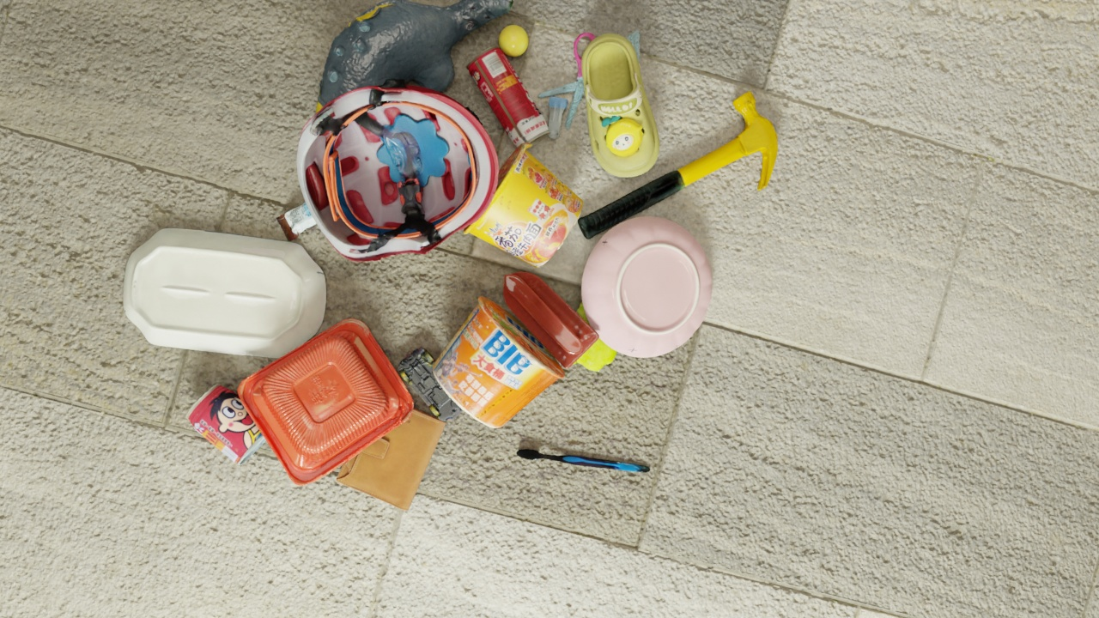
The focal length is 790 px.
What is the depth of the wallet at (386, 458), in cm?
106.4
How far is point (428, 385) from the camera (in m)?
1.048
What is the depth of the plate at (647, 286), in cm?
105.3
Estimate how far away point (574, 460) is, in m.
1.085
